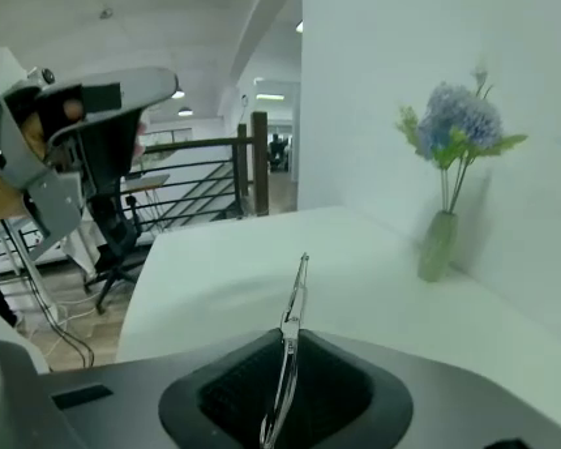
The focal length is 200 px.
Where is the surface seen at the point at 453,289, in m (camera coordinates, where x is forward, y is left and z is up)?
(0.263, -0.301, -0.111)

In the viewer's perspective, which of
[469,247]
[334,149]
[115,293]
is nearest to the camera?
[469,247]

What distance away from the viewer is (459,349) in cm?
16.5

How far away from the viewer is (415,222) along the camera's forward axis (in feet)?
1.363

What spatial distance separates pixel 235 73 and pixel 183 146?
195.6cm

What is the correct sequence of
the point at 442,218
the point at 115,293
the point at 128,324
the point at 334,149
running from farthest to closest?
the point at 115,293, the point at 334,149, the point at 442,218, the point at 128,324

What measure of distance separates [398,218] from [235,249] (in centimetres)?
41.4

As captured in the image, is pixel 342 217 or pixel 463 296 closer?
pixel 463 296

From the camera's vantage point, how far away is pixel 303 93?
0.822m

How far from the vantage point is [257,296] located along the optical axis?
0.949 ft

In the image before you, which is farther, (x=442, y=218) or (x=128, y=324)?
(x=442, y=218)

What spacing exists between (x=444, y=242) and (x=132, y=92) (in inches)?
16.31

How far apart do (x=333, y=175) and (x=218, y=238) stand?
0.485 meters

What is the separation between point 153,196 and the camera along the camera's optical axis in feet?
6.058

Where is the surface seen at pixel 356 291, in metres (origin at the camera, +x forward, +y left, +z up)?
(0.288, -0.120, -0.106)

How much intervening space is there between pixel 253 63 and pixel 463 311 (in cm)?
449.3

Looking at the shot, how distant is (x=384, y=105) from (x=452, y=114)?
0.363 meters

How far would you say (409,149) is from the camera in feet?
1.323

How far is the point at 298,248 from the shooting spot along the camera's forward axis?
16.35 inches

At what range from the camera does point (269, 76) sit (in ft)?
11.201

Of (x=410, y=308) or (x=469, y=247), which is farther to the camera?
(x=469, y=247)

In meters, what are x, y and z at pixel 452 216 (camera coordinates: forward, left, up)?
(0.250, -0.270, 0.016)

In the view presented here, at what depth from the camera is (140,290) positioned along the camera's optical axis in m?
0.294
